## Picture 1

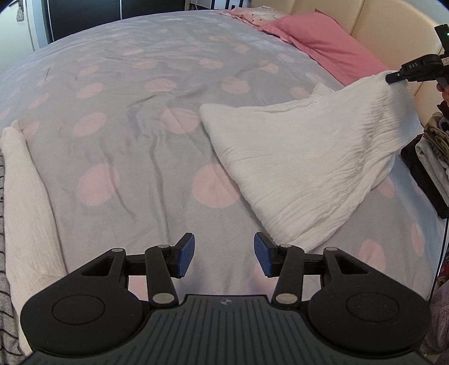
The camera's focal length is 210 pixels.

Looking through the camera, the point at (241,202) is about 276 mm away.
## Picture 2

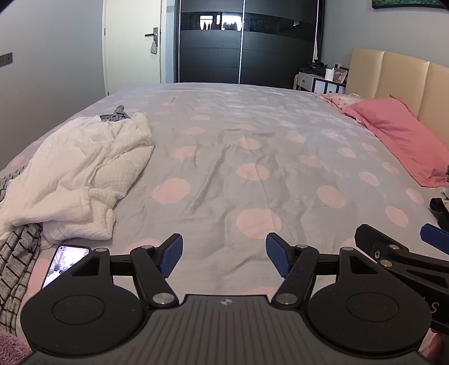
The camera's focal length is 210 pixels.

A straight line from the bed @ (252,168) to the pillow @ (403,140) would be 750 mm long.
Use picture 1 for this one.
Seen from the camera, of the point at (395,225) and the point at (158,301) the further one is the point at (395,225).
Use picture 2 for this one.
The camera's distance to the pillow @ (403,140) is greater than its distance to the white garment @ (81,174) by 334 mm.
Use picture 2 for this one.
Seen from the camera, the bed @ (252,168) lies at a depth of 465 mm.
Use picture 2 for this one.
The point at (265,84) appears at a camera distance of 2321 mm.
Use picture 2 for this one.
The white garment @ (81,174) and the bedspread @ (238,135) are 452 mm apart.
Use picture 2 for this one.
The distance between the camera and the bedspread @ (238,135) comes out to 624 mm.
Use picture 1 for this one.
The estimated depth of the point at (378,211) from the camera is 309 mm.
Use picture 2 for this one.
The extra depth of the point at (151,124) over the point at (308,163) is 154 mm.
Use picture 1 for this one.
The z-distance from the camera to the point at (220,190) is 280 mm.
